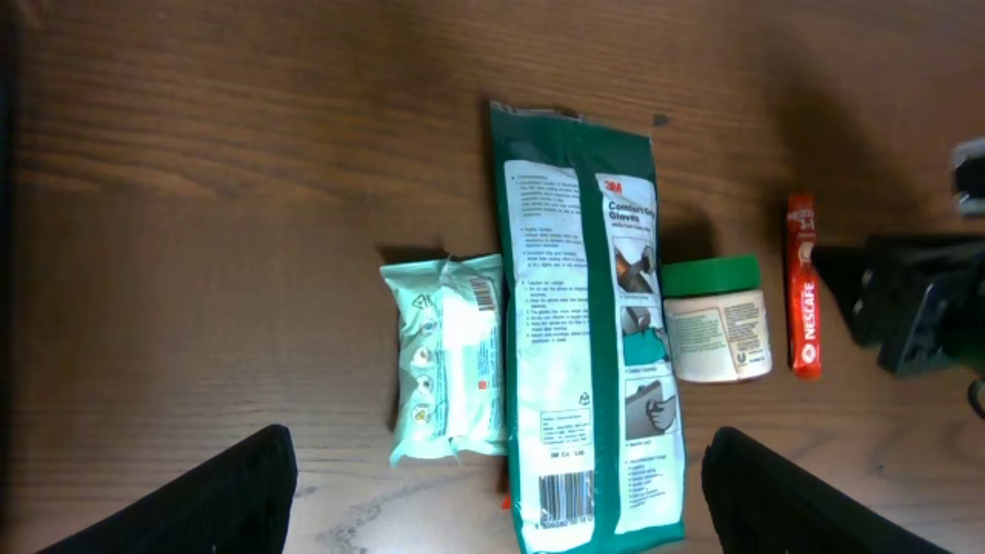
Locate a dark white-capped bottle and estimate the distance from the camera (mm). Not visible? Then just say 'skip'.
skip

Give a pixel on the stick, and its distance along the optical axis in mm. Not visible? Then just say 'skip'.
(804, 285), 400 mm

